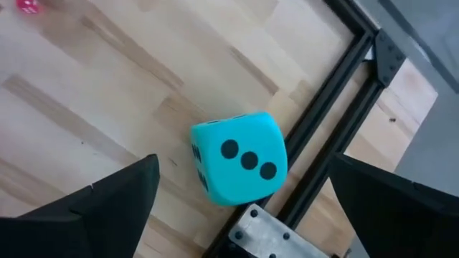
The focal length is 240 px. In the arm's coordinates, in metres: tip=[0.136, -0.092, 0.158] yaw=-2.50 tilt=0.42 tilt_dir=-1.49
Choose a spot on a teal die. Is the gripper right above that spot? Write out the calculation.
Teal die: at (239, 153)
Going straight down, the gripper lands at: (214, 149)
Error right in the image ≈ 0.023 m
Error up in the image ≈ -0.004 m
Image right, in the arm's axes = (cos(yaw), sin(yaw)) = (cos(-2.50), sin(-2.50)) = (-0.801, -0.598)
Image up, in the arm's axes = (-sin(yaw), cos(yaw)) = (0.598, -0.801)
Move = error right · image right + error up · image up = 0.023 · (-0.801, -0.598) + (-0.004) · (0.598, -0.801) = (-0.021, -0.011) m
New position = tip + move = (0.136, -0.092) + (-0.021, -0.011) = (0.115, -0.103) m
Distance to move = √((-0.021)² + (-0.011)²) = 0.024 m
Lined up (within 0.02 m)? 0.024 ≥ 0.02, so no
